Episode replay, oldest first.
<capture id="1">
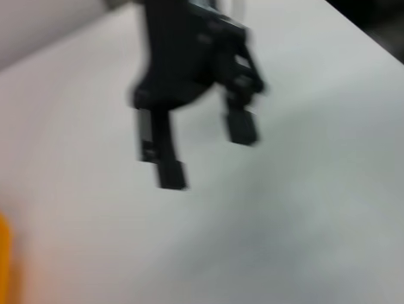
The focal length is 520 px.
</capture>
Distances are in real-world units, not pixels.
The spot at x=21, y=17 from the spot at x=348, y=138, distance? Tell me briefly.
Approximately 0.509 meters.

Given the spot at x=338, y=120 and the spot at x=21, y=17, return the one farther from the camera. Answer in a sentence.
The spot at x=21, y=17 lies farther out.

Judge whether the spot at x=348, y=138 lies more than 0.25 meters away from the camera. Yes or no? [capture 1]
yes

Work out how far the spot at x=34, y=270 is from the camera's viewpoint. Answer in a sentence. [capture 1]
The depth is 0.446 meters.

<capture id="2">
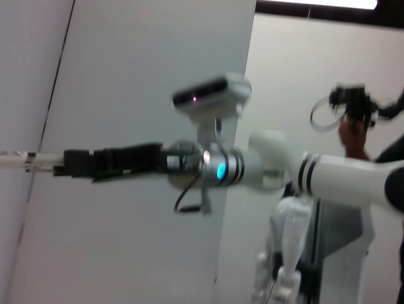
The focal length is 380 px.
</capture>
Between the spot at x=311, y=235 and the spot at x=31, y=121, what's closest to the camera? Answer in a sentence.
The spot at x=31, y=121 is closest.

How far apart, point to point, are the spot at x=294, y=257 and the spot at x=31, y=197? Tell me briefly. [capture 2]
Just about 1.357 meters.

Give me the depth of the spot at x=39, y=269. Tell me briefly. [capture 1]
0.444 meters from the camera.

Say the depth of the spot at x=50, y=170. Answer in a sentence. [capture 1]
It's about 0.526 meters away.

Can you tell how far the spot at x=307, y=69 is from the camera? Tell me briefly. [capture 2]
Approximately 2.677 meters.

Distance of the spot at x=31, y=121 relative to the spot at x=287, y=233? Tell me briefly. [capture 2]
Best guess: 1.385 meters.

